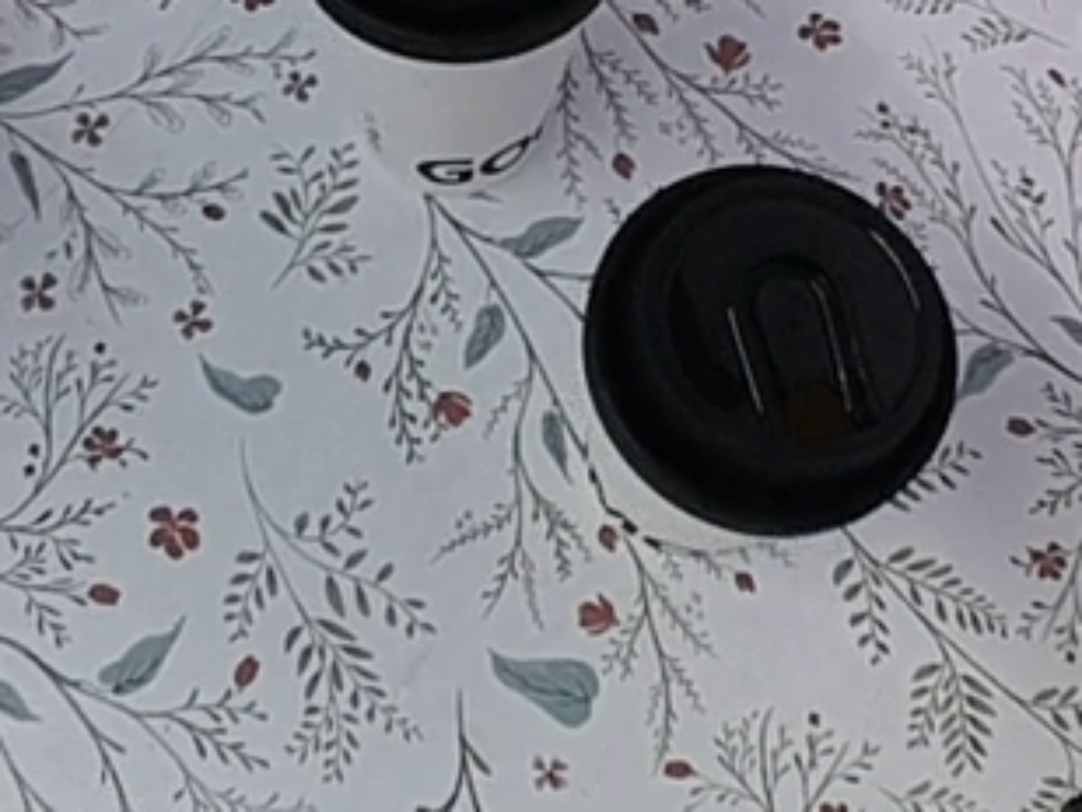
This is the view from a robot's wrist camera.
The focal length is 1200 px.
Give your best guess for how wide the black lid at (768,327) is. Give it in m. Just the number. 0.084
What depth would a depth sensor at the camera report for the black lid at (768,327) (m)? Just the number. 0.258
